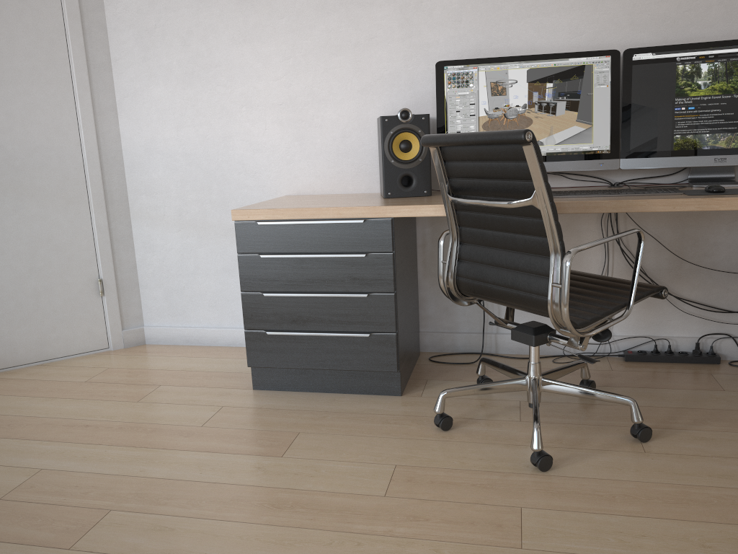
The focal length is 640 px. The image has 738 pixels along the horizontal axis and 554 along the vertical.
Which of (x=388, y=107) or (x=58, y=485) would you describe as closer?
(x=58, y=485)

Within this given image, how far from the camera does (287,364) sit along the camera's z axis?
8.31ft

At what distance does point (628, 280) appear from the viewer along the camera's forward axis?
2.16 m

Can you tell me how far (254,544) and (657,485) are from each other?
43.9 inches

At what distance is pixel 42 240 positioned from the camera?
9.91ft

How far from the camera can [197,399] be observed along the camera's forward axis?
8.43 ft

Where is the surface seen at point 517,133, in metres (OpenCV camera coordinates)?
(0.40, -0.38, 1.70)

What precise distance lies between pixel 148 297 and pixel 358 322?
1.40m

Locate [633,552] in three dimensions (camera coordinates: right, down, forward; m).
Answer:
(0.63, 0.65, 1.51)

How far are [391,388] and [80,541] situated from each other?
1215mm

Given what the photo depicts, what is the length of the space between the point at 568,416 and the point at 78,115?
255cm

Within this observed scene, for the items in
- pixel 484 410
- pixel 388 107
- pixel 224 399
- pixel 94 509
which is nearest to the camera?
pixel 94 509

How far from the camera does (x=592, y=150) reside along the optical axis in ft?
8.32

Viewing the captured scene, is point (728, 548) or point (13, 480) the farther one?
point (13, 480)

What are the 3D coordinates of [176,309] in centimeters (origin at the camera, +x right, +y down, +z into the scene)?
(-99, 17, 327)

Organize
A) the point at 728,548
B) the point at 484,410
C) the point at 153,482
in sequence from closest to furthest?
the point at 728,548
the point at 153,482
the point at 484,410

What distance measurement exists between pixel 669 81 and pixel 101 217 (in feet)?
8.51

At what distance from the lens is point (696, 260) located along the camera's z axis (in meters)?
2.67

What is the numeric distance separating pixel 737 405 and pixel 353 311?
1417mm

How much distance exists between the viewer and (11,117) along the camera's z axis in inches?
113

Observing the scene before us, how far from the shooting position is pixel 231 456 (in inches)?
81.8

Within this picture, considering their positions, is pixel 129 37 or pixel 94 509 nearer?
pixel 94 509

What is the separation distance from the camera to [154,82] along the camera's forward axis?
304cm
